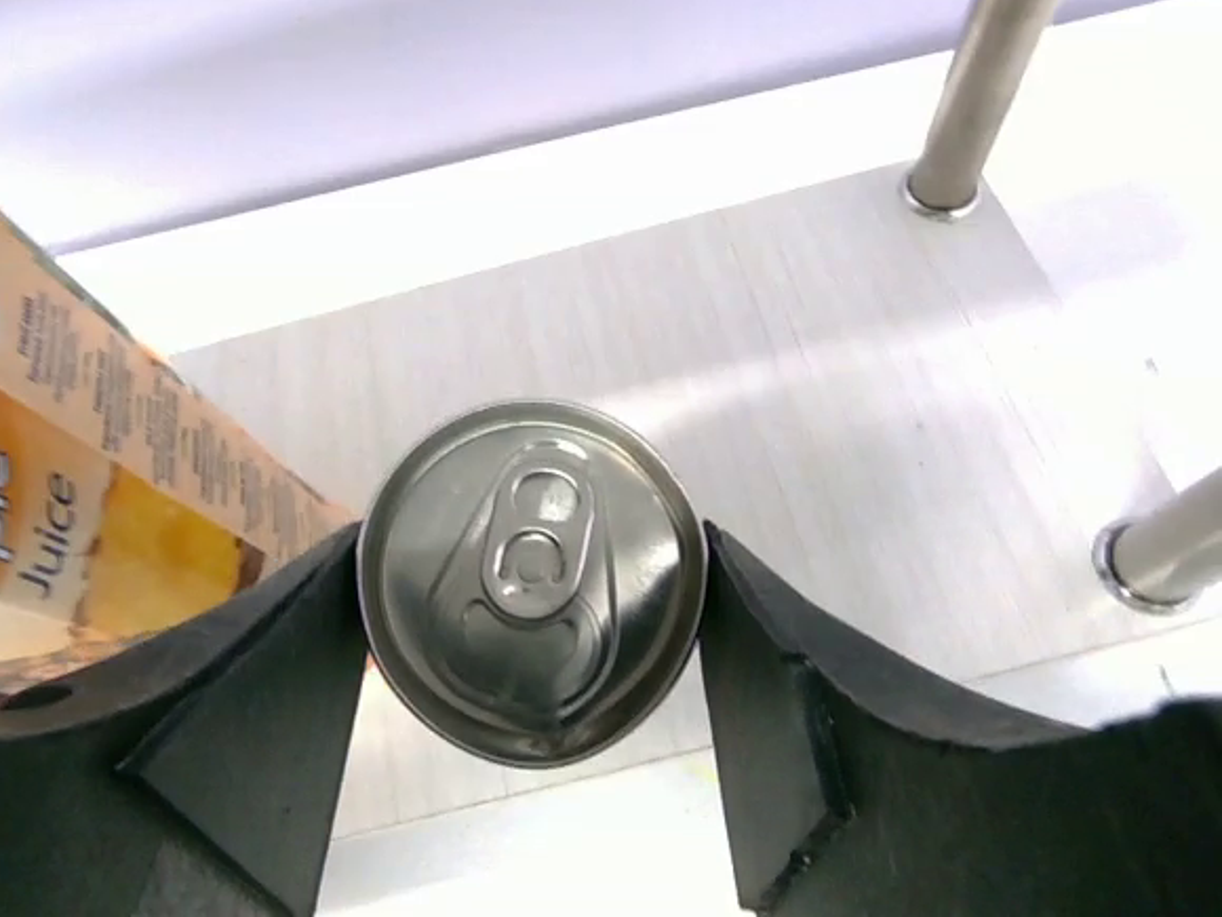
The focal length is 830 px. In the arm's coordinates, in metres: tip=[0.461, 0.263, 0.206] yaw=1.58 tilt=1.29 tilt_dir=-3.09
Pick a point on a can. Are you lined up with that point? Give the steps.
Can: pixel (531, 559)
Going straight down, the gripper lands at: (535, 509)
Offset right in the image: about 0.003 m
Offset up in the image: about -0.014 m
Image right, in the arm's axes = (cos(yaw), sin(yaw)) = (cos(1.58), sin(1.58)) = (-0.009, 1.000)
Image up, in the arm's axes = (-sin(yaw), cos(yaw)) = (-1.000, -0.009)
Move = offset right * image right + offset up * image up = 0.003 * (-0.009, 1.000) + (-0.014) * (-1.000, -0.009) = (0.014, 0.003) m
Target = tip + move = (0.461, 0.263) + (0.014, 0.003) = (0.475, 0.266) m
Length of the move = sqrt(0.014^2 + 0.003^2) = 0.014 m
Lined up (within 0.02 m)? 0.014 < 0.02, so yes
